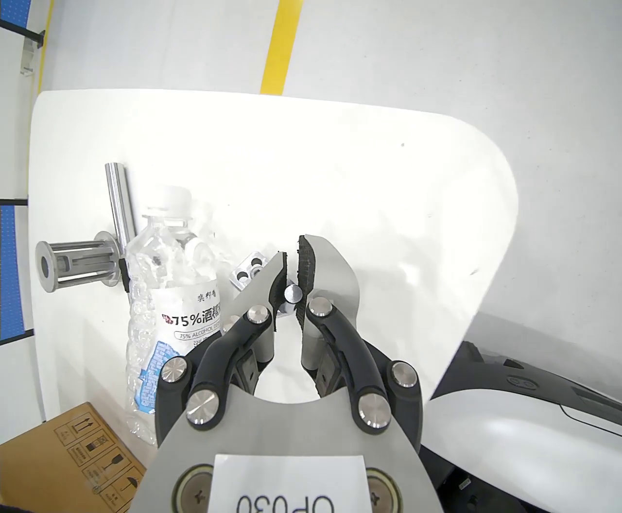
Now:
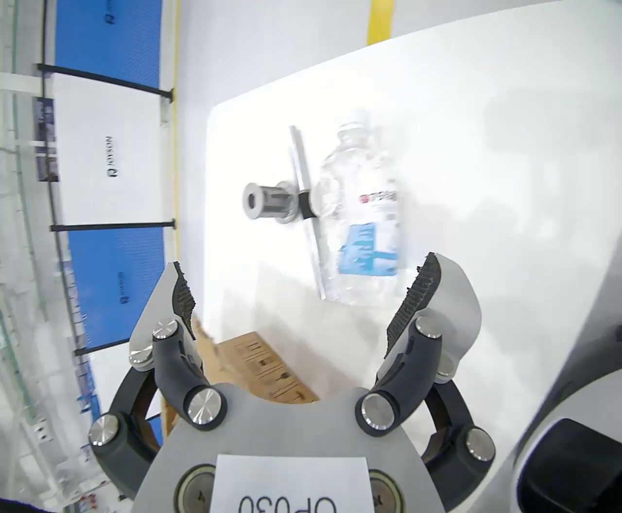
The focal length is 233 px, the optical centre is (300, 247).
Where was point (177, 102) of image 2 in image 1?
[47, 47]
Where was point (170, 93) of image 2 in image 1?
[40, 36]
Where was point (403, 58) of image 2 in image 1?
[246, 122]
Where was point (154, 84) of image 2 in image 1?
[18, 22]
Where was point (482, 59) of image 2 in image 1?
[329, 160]
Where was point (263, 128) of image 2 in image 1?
[87, 146]
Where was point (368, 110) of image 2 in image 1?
[203, 174]
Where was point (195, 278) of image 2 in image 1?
hidden
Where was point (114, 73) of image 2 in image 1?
out of view
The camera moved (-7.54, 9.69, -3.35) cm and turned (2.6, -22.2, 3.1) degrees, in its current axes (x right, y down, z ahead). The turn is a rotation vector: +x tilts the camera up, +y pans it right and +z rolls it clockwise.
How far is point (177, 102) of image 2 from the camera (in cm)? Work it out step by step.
In image 1: (47, 47)
Lens distortion: too large to triangulate
Estimated depth ≈ 239.0 cm
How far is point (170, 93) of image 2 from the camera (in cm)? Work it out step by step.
In image 1: (40, 36)
Lens distortion: too large to triangulate
Estimated depth ≈ 242.6 cm
